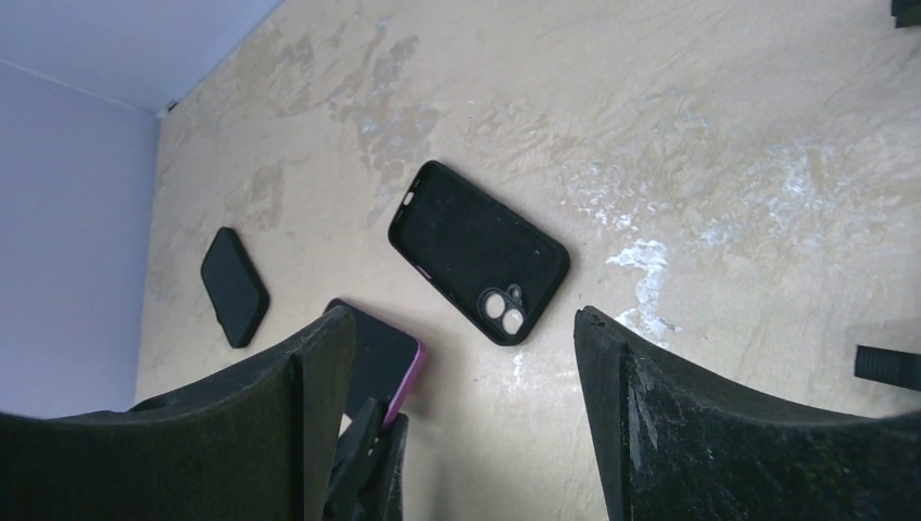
Prompt: how much do we shift the wrist sideways to center the fingers on the black phone case at [471, 244]
Use m.
Response: Right: 0.003 metres

Prompt: What distance along the pointing axis separates the jaws from the black phone case at [471, 244]? Use m.
Response: 0.138 metres

